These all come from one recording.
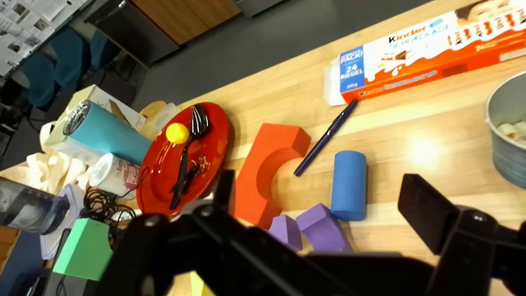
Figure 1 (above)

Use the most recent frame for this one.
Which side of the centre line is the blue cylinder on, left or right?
right

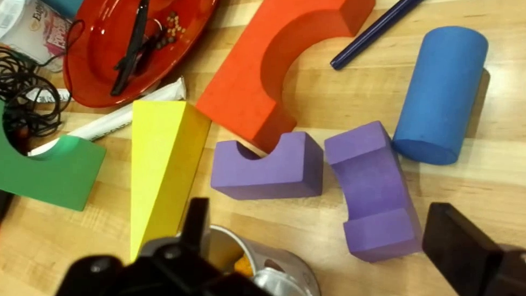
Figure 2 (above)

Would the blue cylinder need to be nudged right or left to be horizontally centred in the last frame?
left

